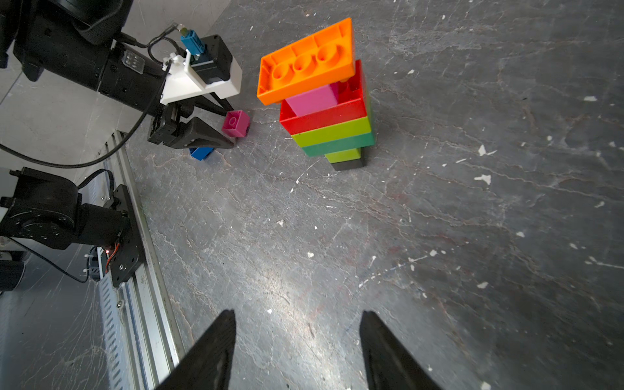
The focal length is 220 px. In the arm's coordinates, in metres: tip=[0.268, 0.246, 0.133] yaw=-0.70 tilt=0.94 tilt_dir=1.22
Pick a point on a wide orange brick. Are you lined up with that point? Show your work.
Wide orange brick: at (307, 60)
Spot straight below the gripper: (360, 306)
Error right in the image ≈ 0.008 m, ignoring height (the point only appears left of the landing spot because of the viewpoint)
Error up in the image ≈ 0.133 m
Image right, in the arm's axes = (cos(yaw), sin(yaw)) = (cos(-0.70), sin(-0.70)) = (0.765, -0.644)
Image up, in the arm's axes = (-sin(yaw), cos(yaw)) = (0.644, 0.765)
Move = error right × image right + error up × image up = 0.008 × (0.765, -0.644) + 0.133 × (0.644, 0.765) = (0.092, 0.097) m
Goal = tip + move = (0.268, 0.246) + (0.092, 0.097) = (0.360, 0.343) m
Length of the move = √(0.092² + 0.097²) = 0.134 m
Lined up (within 0.02 m)? 0.134 ≥ 0.02, so no
